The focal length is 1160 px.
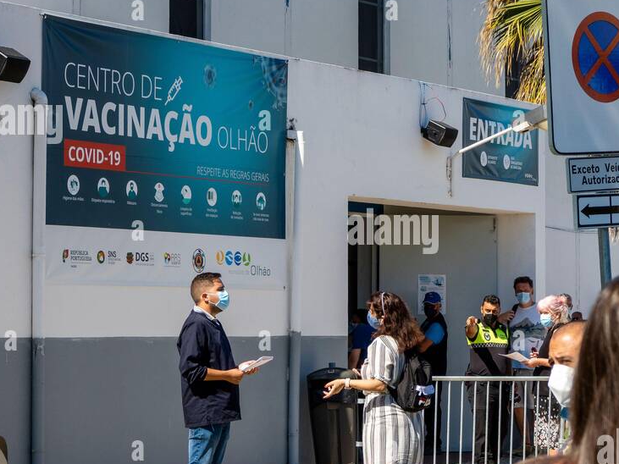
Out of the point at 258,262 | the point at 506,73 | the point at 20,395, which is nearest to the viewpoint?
the point at 20,395

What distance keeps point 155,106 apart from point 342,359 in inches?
149

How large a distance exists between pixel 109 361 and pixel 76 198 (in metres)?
1.64

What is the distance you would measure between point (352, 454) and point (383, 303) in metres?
4.78

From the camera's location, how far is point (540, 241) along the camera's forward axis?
16202mm

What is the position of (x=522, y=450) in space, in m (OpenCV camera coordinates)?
(2.58, 2.64, 13.78)

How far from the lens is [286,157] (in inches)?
524

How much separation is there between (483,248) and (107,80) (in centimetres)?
680

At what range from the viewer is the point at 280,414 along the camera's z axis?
13.0 metres

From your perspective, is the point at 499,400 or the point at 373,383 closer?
the point at 373,383

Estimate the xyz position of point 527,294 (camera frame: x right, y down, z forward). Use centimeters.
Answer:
(289, 83, 1522)

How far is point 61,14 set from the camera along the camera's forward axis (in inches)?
450

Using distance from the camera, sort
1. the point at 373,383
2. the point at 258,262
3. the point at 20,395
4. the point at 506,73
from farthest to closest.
the point at 506,73 > the point at 258,262 > the point at 20,395 > the point at 373,383

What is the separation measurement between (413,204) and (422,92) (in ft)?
4.72

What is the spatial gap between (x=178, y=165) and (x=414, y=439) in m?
4.98

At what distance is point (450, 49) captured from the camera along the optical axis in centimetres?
1948

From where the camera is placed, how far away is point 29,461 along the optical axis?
10.9 m

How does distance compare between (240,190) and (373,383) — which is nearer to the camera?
(373,383)

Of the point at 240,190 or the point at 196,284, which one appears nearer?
the point at 196,284

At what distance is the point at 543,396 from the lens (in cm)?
1367

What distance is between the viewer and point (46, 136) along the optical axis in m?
11.3

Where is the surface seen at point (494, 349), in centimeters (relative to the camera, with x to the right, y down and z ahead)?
(236, 150, 1463)

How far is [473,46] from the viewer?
19.7 m
